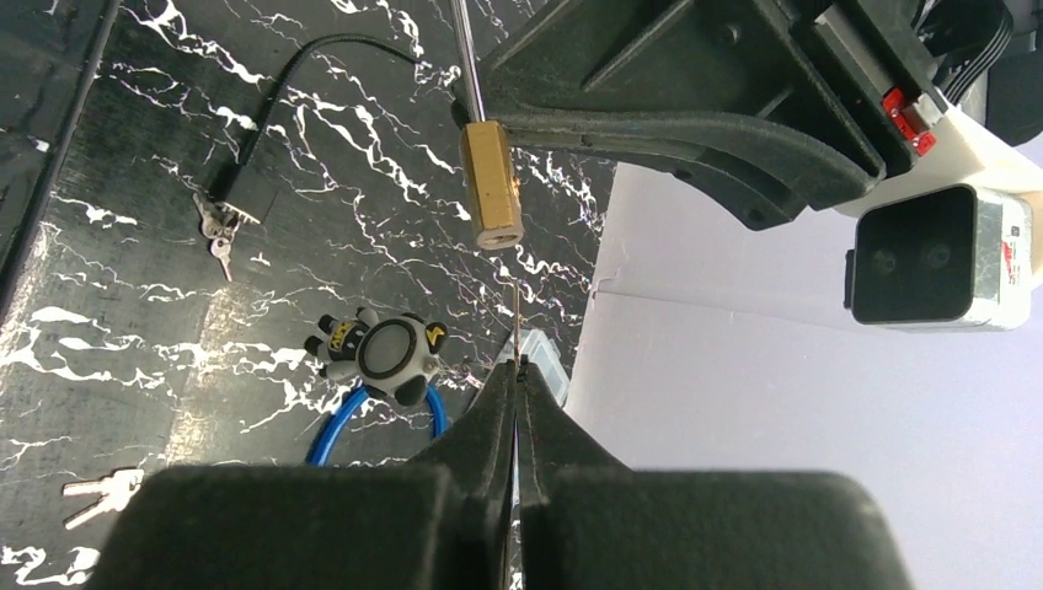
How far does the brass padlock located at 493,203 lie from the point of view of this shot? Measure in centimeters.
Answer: 12.5 cm.
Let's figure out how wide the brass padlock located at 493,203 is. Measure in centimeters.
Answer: 1.1 cm.
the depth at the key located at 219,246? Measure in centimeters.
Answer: 38.0 cm.
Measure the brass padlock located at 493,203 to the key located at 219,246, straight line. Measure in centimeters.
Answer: 33.1 cm.
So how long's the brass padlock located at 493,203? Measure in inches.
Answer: 1.3 in.
